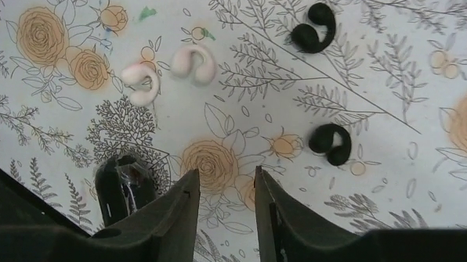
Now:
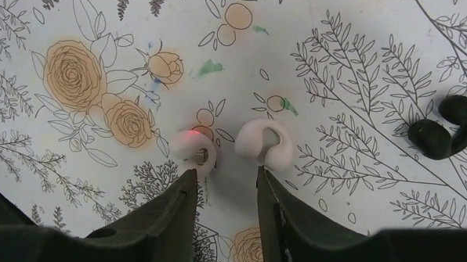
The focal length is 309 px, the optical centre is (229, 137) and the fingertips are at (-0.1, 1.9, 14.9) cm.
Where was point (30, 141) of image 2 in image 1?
[7, 100]
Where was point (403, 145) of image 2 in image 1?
[293, 50]
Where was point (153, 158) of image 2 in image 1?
[110, 96]
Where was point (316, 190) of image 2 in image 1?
[238, 99]
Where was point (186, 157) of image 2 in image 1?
[135, 88]
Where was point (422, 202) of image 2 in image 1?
[316, 95]
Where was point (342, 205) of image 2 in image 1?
[259, 108]
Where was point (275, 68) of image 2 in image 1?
[194, 6]
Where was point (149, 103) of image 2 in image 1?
[103, 49]
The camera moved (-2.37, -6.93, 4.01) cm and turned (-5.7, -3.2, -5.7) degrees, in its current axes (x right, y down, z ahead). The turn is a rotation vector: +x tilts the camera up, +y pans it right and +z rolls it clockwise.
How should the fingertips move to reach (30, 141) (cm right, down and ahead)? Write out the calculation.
Same point in image 1: (7, 100)
Lens distortion: small
With the camera's turn undone = (7, 100) rotated by (5.7, 3.2, 5.7) degrees = (34, 50)
Parallax in y = 50 − 141 = -91 px
Pixels from centre = 50 − 137 = -87 px
Depth = (focal length × move down − pixels from centre × move ahead) / parallax = (309 × (-6.93) − (-87) × 4.01) / (-91) = (-2141.37 − (-348.87)) / (-91) = -1792.5 / (-91) = 19.7 cm
Right of the camera ≈ -12.9 cm
Down from the camera ≈ 0.3 cm
Offset = (right, down, depth) − fingertips = (-12.9, 0.3, 19.7) − (-0.1, 1.9, 14.9) = (-12.8, -1.6, 4.8) cm
Would the fingertips close on that exact spot? no
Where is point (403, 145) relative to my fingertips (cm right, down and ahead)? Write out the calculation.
Same point in image 1: (293, 50)
Lens distortion: small
With the camera's turn undone = (293, 50) rotated by (5.7, 3.2, 5.7) degrees = (324, 22)
Parallax in y = 22 − 145 = -123 px
Pixels from centre = 22 − 137 = -115 px
Depth = (focal length × move down − pixels from centre × move ahead) / parallax = (309 × (-6.93) − (-115) × 4.01) / (-123) = (-2141.37 − (-461.15)) / (-123) = -1680.22 / (-123) = 13.7 cm
Right of the camera = (x − centre x) × depth / focal length = (403 − 229) × 13.7 / 309 = 7.7 cm
Down from the camera = (y − centre y) × depth / focal length = (145 − 137) × 13.7 / 309 = 0.4 cm
Offset = (right, down, depth) − fingertips = (7.7, 0.4, 13.7) − (-0.1, 1.9, 14.9) = (7.8, -1.5, -1.2) cm
Would the fingertips close on that exact spot? no
